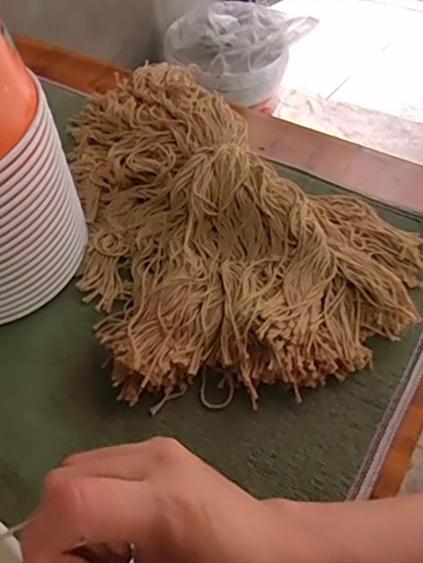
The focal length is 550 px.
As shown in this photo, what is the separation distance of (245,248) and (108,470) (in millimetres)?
253

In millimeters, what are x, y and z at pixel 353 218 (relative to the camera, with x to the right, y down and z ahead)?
(123, -56, 500)

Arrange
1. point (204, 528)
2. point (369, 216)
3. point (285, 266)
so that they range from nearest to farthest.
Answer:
1. point (204, 528)
2. point (285, 266)
3. point (369, 216)

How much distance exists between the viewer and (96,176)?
1.653ft

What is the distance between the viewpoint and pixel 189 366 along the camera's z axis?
1.339 ft

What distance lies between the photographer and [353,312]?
439 mm

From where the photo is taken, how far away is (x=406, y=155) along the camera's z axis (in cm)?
168.0

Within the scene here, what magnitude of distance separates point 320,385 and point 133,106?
0.298m

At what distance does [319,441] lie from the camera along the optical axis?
40.1 centimetres

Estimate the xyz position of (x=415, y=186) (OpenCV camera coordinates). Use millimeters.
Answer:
(194, -92, 551)

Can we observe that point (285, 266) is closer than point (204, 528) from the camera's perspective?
No

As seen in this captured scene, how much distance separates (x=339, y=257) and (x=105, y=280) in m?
0.192

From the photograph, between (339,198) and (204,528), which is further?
(339,198)

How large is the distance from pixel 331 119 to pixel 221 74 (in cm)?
60.4

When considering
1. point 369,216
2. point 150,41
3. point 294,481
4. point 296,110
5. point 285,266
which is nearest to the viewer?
point 294,481

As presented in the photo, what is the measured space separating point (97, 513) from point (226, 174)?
0.302 m

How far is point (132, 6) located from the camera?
1.275m

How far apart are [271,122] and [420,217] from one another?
0.189 m

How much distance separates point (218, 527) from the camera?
9.06 inches

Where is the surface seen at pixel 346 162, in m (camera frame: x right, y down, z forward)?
(0.136, -0.122, 0.577)

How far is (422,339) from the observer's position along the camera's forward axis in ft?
1.468

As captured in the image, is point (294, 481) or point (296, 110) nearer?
point (294, 481)

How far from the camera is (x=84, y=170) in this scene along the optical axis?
509mm
